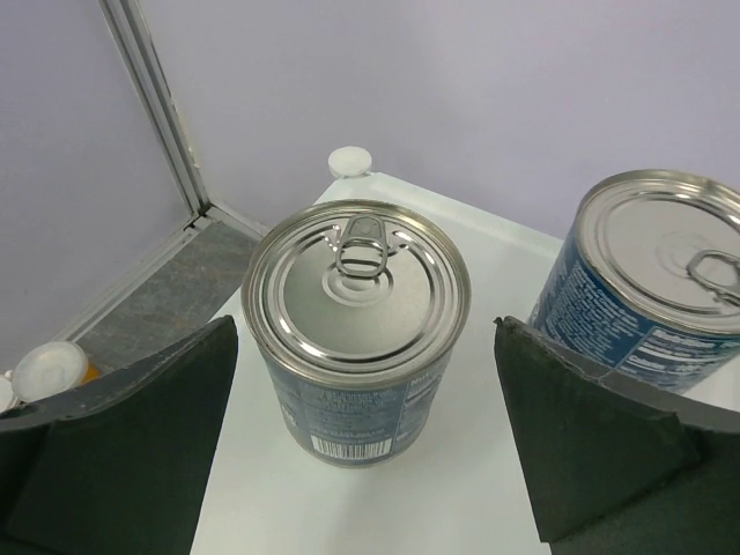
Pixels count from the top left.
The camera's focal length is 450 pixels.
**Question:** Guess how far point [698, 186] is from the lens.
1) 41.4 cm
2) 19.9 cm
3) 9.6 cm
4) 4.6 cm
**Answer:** 2

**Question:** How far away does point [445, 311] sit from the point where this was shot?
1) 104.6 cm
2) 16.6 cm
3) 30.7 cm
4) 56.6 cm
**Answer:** 2

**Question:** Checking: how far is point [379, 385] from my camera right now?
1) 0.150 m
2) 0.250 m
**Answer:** 1

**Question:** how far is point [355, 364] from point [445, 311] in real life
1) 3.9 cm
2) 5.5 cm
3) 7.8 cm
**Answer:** 1

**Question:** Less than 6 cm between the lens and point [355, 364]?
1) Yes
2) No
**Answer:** 2

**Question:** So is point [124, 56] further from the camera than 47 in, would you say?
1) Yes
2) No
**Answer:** 2

